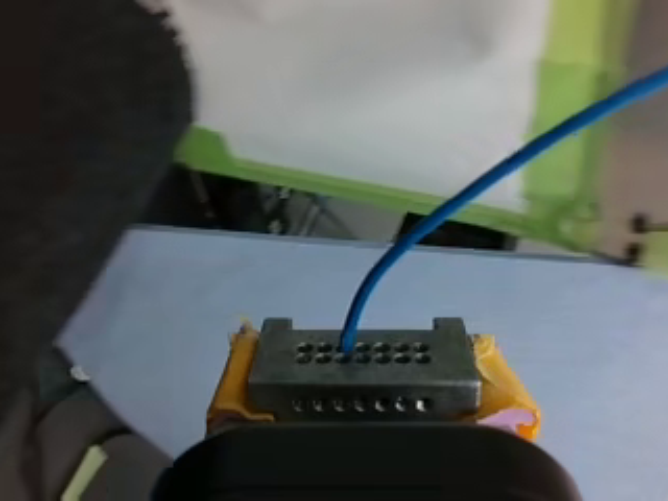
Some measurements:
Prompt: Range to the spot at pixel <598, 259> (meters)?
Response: Approximately 0.436 meters

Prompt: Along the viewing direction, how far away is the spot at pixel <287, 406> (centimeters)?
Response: Approximately 11.2 centimeters

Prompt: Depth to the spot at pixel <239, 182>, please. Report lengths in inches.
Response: Approximately 36.7 inches

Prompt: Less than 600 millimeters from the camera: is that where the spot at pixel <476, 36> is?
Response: Yes

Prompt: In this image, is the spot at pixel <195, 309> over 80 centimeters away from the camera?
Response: No

